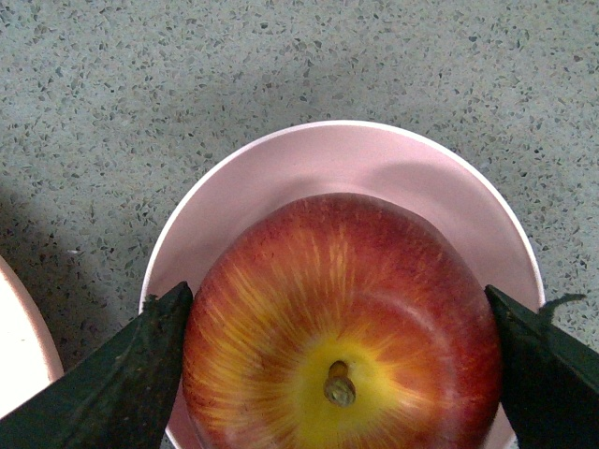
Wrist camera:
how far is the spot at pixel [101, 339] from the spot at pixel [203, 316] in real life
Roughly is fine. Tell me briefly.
About 8 cm.

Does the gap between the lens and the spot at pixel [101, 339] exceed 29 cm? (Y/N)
N

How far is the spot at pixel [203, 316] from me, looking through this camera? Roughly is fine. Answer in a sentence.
I'd say 8 cm.

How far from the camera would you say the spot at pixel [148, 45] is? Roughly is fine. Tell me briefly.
16 cm or so.

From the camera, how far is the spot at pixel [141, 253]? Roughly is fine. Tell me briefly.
14 cm or so.

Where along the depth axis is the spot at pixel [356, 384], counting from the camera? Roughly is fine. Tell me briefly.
Close to 7 cm.

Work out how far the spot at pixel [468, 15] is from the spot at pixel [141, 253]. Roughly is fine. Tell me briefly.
roughly 18 cm

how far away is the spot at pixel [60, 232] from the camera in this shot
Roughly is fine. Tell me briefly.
Roughly 14 cm.

